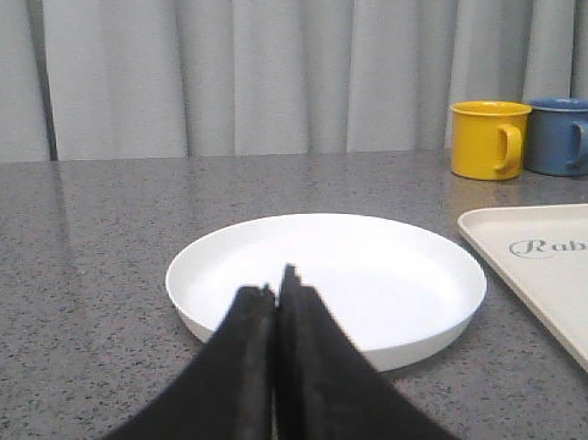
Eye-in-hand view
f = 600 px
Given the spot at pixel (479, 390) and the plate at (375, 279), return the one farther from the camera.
The plate at (375, 279).
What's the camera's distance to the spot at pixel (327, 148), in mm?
Approx. 734 mm.
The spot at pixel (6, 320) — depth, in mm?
Approx. 348 mm.
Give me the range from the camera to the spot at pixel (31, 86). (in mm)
Approx. 668 mm.
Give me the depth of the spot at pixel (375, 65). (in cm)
Approx. 69.1 cm.
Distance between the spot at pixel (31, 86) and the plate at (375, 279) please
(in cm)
Approx. 48.4 cm.
